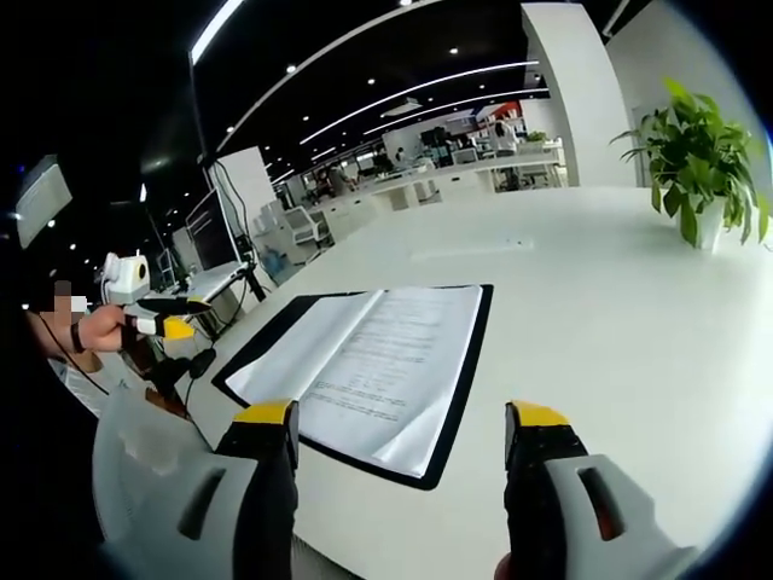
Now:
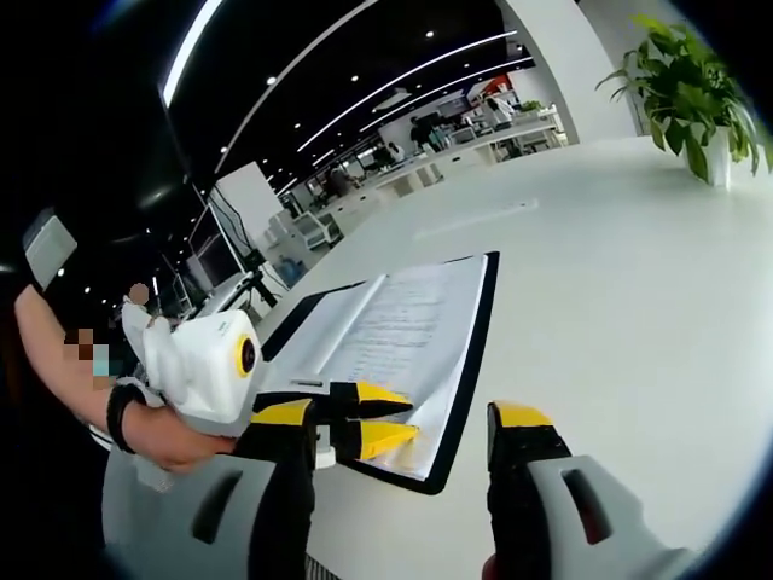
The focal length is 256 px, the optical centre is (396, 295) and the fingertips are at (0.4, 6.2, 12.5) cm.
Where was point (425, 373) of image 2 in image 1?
[422, 387]
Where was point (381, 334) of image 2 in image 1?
[379, 346]
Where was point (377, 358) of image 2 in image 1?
[376, 368]
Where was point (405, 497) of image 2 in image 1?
[401, 491]
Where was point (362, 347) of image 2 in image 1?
[362, 356]
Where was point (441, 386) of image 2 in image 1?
[436, 400]
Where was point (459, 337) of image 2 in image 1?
[453, 359]
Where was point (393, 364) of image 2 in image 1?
[391, 375]
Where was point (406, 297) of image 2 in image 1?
[404, 315]
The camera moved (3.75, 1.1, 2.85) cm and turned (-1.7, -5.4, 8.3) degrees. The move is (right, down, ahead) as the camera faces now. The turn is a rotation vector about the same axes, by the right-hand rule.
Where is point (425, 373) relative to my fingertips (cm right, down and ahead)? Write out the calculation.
In image 1: (422, 387)
Lens distortion: small
With the camera's turn undone = (422, 387) rotated by (1.7, 5.4, -8.3) degrees = (459, 373)
Parallax in x = 459 - 425 = 34 px
Pixels from centre = 459 - 396 = 63 px
Depth = (focal length × move right - pixels from centre × move ahead) / parallax = (256 × 3.75 - 63 × 2.85) / 34 = (960 - 179.55) / 34 = 780.45 / 34 = 23.0 cm
Right of the camera ≈ 2.7 cm
Down from the camera ≈ 7.3 cm
From the fingertips = (right, down, depth) - fingertips = (2.7, 7.3, 23.0) - (0.4, 6.2, 12.5) = (2.3, 1.1, 10.5) cm
Between the fingers? no
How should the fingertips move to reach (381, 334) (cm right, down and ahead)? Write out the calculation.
In image 1: (379, 346)
Lens distortion: small
With the camera's turn undone = (379, 346) rotated by (1.7, 5.4, -8.3) degrees = (410, 338)
Parallax in x = 410 - 381 = 29 px
Pixels from centre = 410 - 396 = 14 px
Depth = (focal length × move right - pixels from centre × move ahead) / parallax = (256 × 3.75 - 14 × 2.85) / 29 = (960 - 39.9) / 29 = 920.1 / 29 = 31.7 cm
Right of the camera = (x - centre x) × depth / focal length = (381 - 396) × 31.7 / 256 = -1.9 cm
Down from the camera = (y - centre y) × depth / focal length = (334 - 295) × 31.7 / 256 = 4.8 cm
From the fingertips = (right, down, depth) - fingertips = (-1.9, 4.8, 31.7) - (0.4, 6.2, 12.5) = (-2.3, -1.4, 19.2) cm
Between the fingers? no
